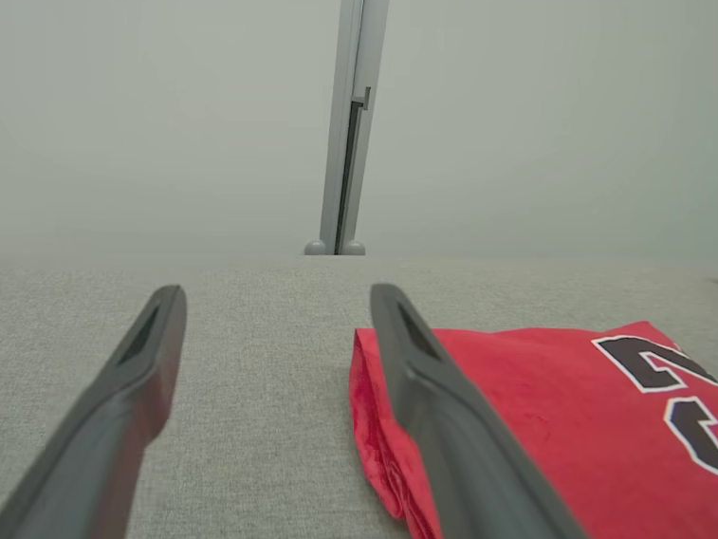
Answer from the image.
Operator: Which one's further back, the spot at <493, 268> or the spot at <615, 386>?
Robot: spot at <493, 268>
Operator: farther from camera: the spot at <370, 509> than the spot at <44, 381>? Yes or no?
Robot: no
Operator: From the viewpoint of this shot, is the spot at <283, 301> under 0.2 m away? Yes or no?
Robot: no
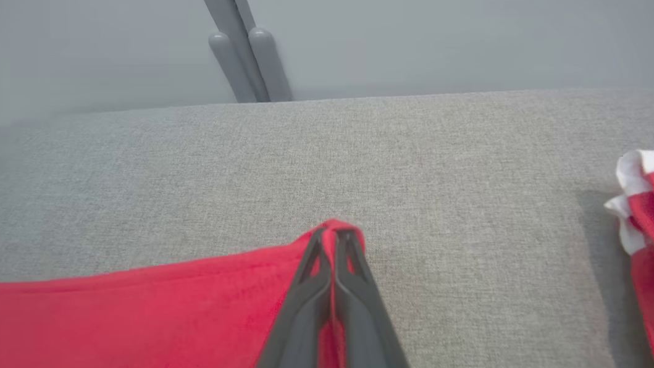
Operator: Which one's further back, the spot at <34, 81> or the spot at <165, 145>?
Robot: spot at <34, 81>
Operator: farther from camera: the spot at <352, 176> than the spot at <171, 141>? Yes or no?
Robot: no
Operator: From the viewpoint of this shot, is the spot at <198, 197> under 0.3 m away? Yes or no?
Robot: yes
